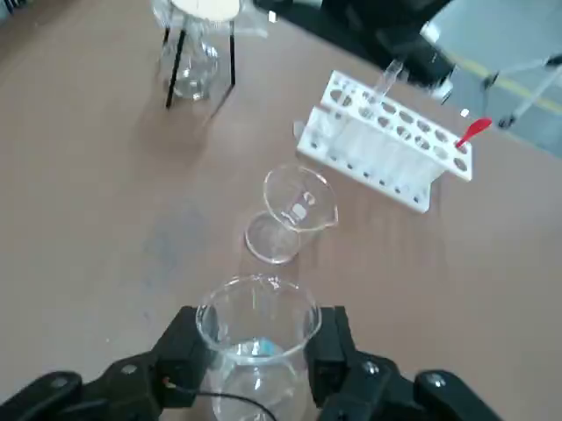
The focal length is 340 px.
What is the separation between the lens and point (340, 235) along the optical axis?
0.448 meters

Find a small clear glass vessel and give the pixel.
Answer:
[256,330]

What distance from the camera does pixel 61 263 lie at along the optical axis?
1.068 ft

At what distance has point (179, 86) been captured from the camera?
1.510 ft

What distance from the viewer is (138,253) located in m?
0.354

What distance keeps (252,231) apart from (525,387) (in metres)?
0.396

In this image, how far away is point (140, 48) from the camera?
1.629 ft

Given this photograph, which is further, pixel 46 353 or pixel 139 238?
pixel 139 238

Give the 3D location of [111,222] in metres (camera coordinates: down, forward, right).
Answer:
(0.009, 0.360, -0.183)

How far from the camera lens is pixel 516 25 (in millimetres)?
3263

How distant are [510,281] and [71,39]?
0.723 m

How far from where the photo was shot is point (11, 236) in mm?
323

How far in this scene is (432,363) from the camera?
400 mm

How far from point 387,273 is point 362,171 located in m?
0.158

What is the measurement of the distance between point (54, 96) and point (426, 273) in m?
0.529

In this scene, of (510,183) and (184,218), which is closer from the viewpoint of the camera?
(184,218)

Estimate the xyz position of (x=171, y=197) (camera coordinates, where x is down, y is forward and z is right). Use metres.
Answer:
(-0.019, 0.397, -0.131)

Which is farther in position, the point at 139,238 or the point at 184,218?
the point at 184,218
